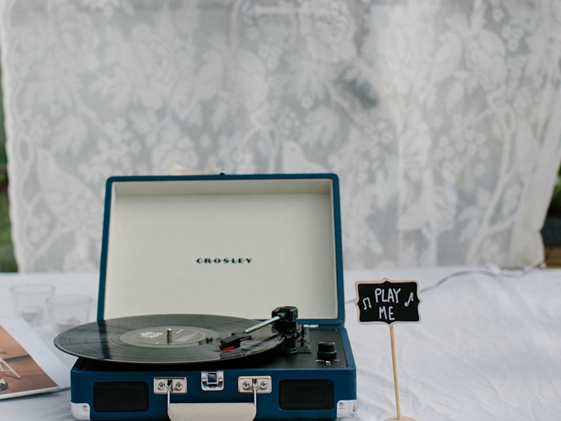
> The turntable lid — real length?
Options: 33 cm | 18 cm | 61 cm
33 cm
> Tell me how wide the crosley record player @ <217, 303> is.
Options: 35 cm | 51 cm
35 cm
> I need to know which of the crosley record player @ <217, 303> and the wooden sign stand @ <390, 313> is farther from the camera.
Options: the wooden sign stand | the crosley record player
the crosley record player
